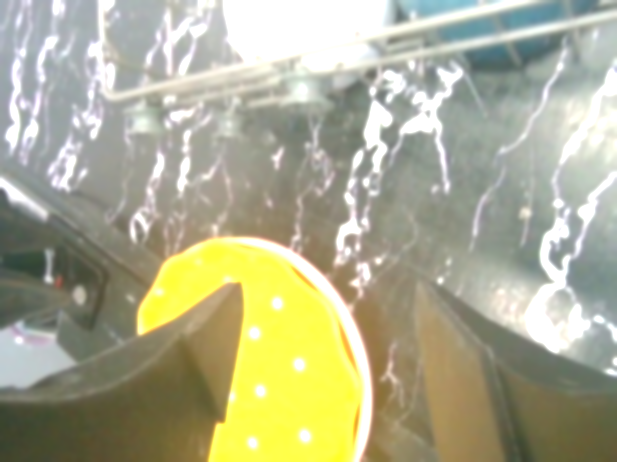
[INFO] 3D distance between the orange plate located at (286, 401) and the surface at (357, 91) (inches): 8.7
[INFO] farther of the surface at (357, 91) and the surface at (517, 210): surface at (357, 91)
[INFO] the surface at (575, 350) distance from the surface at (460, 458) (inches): 8.1
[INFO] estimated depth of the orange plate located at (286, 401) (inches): 13.3
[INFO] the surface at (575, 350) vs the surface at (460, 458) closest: surface at (460, 458)
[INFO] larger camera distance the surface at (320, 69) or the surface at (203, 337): surface at (320, 69)
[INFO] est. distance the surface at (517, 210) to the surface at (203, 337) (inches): 8.9
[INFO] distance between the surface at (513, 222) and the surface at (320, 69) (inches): 5.6
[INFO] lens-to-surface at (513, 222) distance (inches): 10.9
